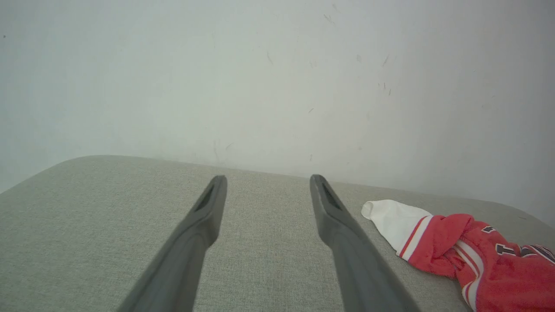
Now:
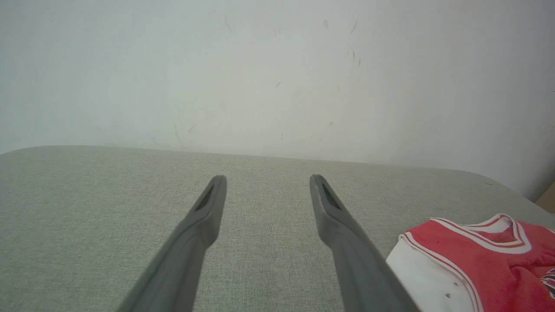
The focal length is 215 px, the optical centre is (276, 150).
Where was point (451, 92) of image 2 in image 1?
[483, 122]
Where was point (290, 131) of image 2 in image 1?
[318, 153]
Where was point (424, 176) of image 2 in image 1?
[454, 206]
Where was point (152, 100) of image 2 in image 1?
[196, 119]
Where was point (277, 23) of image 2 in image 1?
[312, 56]
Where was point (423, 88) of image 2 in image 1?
[454, 118]
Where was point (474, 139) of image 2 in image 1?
[508, 171]
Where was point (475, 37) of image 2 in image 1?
[507, 70]
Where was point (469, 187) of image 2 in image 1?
[501, 220]
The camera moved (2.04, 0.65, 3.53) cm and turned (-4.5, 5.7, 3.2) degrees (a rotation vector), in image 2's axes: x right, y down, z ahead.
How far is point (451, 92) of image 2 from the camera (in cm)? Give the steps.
Match in image 1: (483, 122)
Lens distortion: too large to triangulate
Depth ≈ 55.0 cm
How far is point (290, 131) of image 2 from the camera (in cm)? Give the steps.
Match in image 1: (318, 153)
Lens distortion: small
Corrected for the turn = (318, 153) rotated by (4.5, -5.7, -3.2) degrees = (296, 134)
Disparity in x = 296 − 290 = 6 px, too small to triangulate
Depth ≈ 56.0 cm
